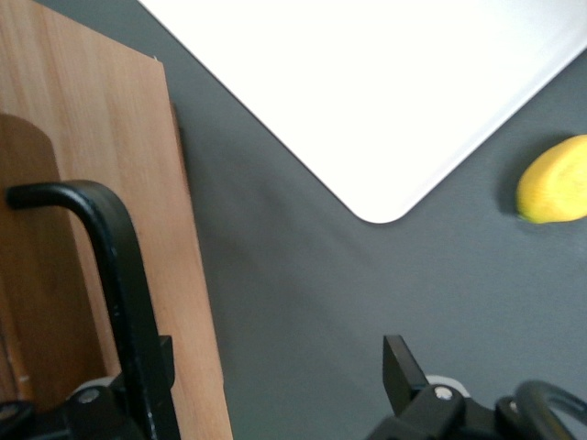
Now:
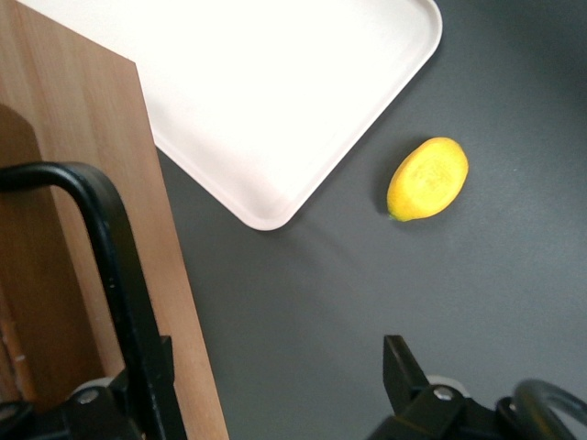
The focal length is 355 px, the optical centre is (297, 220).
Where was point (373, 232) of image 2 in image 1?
[492, 232]
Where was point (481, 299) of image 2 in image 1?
out of view
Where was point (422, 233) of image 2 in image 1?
[547, 237]
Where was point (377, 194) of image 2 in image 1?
[501, 192]
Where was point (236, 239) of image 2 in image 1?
[340, 230]
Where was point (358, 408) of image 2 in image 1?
hidden
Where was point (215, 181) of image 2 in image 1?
[325, 168]
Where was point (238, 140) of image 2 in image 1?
[354, 126]
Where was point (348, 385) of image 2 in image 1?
hidden
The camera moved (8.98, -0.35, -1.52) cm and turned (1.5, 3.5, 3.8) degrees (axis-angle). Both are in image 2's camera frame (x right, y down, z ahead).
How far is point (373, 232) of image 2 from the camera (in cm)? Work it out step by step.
Match in image 1: (492, 232)
Lens distortion: small
With the camera's turn undone = (492, 232) rotated by (-1.5, -3.5, -3.8) degrees = (465, 229)
Disparity in x = 465 - 373 = 92 px
Pixels from centre = 465 - 297 = 168 px
Depth = (focal length × move right - pixels from centre × move ahead) / disparity = (355 × 8.98 - 168 × (-1.52)) / 92 = (3187.9 - (-255.36)) / 92 = 3443.26 / 92 = 37.4 cm
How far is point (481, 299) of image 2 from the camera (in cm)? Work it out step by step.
Match in image 1: out of view, so can't triangulate
Estimated depth ≈ 36.2 cm
